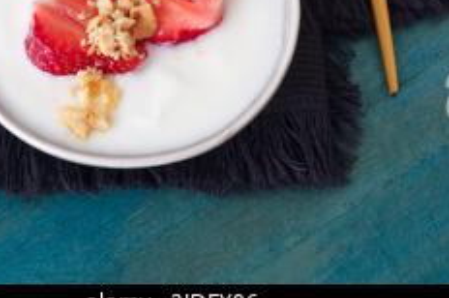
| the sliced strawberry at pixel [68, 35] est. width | 0.029 m |
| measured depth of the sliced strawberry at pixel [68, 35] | 0.727 m |
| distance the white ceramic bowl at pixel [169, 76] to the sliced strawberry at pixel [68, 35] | 0.039 m |
